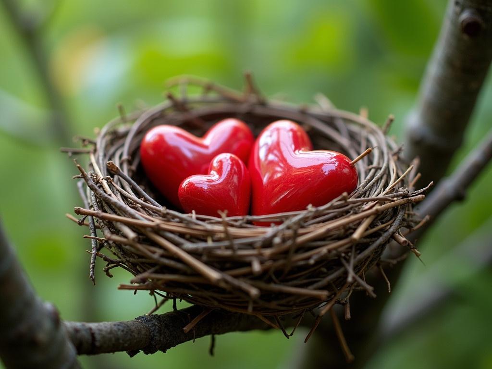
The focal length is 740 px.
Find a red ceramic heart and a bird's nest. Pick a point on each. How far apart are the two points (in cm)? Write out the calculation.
Red ceramic heart: pixel (189, 152), depth: about 29.8 cm
Bird's nest: pixel (237, 243), depth: about 22.8 cm
Difference across the image: about 3.7 cm
Depth difference = 29.8 - 22.8 = 7.0 cm
Total distance = sqrt(difference across the image^2 + depth difference^2) = sqrt(3.7^2 + 7.0^2) = 7.9 cm
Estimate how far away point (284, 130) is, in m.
0.297
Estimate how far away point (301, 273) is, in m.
0.230
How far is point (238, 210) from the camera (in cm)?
27.3
